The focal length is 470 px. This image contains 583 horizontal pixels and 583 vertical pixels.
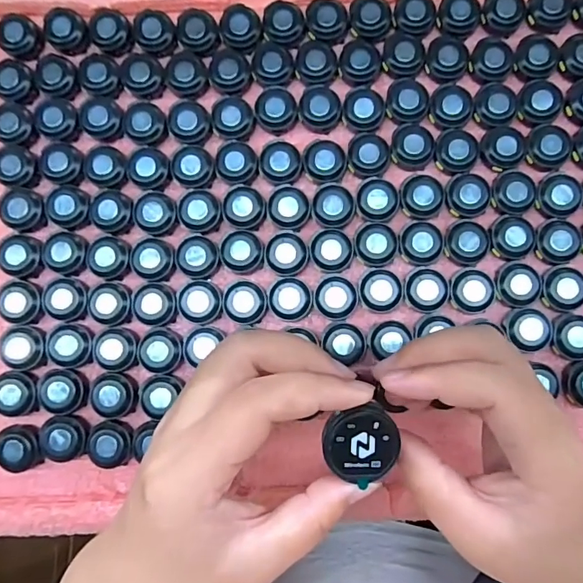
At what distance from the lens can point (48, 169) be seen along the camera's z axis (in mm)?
344

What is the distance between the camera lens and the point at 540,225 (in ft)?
0.98

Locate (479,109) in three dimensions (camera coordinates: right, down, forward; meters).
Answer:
(0.130, -0.125, 0.311)

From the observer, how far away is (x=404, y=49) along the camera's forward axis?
31.9cm

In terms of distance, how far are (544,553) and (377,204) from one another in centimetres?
21.6

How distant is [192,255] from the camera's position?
0.32 meters

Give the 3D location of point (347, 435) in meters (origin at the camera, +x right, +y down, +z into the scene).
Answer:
(0.022, 0.054, 0.173)

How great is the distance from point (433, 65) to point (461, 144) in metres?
0.06

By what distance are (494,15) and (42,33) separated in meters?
0.32

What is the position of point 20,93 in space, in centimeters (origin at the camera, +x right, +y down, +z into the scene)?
(-19.0, -14.1, 35.8)

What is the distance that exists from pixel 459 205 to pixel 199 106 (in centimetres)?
19.5

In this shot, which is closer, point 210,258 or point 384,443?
point 384,443

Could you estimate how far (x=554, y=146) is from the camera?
29.8 cm

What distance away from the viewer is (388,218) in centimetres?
31.6

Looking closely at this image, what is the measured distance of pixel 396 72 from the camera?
324 mm

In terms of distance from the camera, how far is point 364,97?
1.047 feet

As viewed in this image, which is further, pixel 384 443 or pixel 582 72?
pixel 582 72

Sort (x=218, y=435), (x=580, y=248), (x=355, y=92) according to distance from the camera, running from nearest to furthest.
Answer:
(x=218, y=435) → (x=580, y=248) → (x=355, y=92)

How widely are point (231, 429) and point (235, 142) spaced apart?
23.1 centimetres

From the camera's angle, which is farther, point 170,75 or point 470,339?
point 170,75

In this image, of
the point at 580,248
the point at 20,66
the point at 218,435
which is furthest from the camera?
the point at 20,66

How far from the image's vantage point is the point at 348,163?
321 mm

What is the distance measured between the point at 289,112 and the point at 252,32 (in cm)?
6.6
